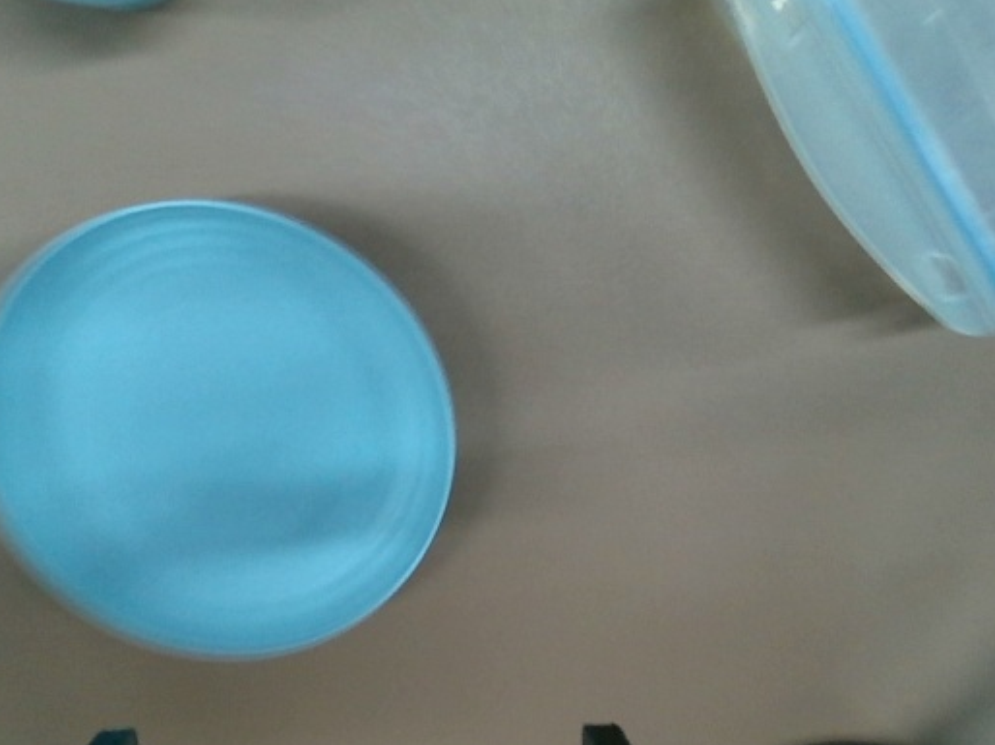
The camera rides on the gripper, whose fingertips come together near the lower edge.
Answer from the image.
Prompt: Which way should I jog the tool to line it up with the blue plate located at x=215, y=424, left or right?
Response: left

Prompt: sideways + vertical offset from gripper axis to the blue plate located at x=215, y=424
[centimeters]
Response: left: 7.4 / up: 5.7

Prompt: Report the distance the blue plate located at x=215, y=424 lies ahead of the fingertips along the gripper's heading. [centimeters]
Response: 17.3

